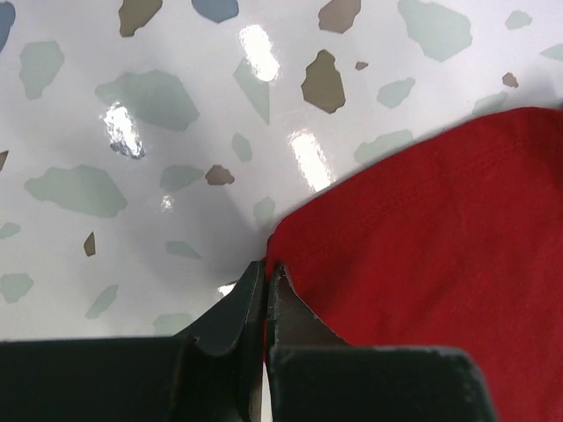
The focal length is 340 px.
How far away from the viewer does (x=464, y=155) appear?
0.491 ft

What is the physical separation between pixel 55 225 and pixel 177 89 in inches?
2.78

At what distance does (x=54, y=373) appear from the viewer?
0.103 ft

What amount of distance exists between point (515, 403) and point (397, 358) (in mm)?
230

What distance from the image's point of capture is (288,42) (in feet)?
0.415

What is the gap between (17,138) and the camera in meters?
0.120

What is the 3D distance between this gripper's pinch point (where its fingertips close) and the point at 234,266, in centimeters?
1.5

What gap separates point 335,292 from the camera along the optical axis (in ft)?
0.510

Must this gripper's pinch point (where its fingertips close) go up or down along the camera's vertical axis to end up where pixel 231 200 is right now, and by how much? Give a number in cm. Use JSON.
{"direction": "up", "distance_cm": 3.0}

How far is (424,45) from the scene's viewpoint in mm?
135

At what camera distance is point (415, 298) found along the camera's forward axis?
6.50 inches

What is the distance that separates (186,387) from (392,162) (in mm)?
128

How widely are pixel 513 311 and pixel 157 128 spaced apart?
0.194 metres

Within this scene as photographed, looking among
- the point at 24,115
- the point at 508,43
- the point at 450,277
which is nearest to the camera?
the point at 24,115

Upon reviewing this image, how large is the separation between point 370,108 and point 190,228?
88 millimetres

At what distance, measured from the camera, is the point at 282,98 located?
0.132 metres

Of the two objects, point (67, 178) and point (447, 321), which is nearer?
point (67, 178)

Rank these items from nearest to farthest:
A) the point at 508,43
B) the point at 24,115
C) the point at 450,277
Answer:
the point at 24,115, the point at 508,43, the point at 450,277

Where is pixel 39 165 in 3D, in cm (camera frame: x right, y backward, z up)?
(-9.1, -12.4, 1.8)

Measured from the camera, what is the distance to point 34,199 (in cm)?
12.7

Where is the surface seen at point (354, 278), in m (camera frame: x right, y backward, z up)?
(0.031, -0.155, -0.029)

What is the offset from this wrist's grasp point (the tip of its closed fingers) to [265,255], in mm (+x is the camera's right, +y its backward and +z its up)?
(-1, -2, 6)

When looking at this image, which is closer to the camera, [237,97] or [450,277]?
[237,97]

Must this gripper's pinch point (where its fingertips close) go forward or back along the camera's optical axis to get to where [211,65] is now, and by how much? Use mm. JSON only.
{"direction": "back", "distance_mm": 24}

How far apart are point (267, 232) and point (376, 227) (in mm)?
48

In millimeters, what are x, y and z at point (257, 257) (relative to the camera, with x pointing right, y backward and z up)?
(-13, -150, -19)

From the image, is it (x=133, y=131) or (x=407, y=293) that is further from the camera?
(x=407, y=293)
